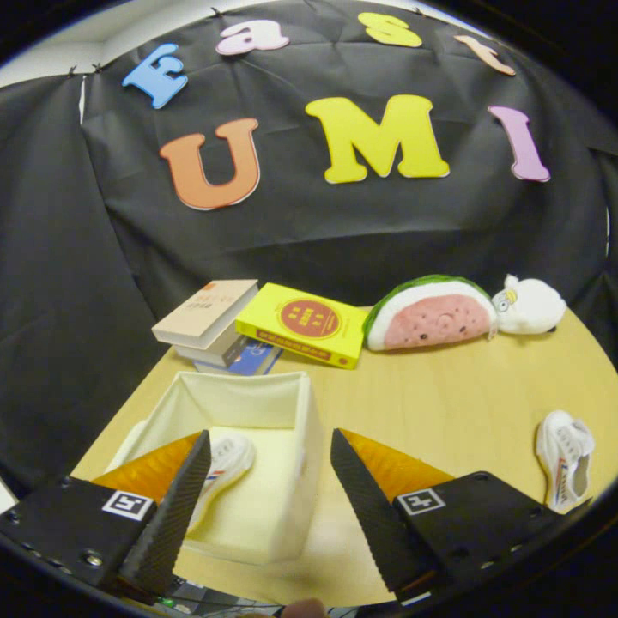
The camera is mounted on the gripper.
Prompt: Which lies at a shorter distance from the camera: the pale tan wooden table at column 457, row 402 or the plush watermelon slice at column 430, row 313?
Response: pale tan wooden table

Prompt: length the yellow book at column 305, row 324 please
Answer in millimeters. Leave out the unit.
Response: 265

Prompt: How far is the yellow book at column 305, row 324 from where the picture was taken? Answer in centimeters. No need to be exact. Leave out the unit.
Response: 57

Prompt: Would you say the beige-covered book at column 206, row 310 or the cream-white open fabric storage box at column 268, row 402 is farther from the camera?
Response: beige-covered book

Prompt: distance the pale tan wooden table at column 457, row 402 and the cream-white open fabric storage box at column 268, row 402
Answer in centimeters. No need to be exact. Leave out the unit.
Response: 32

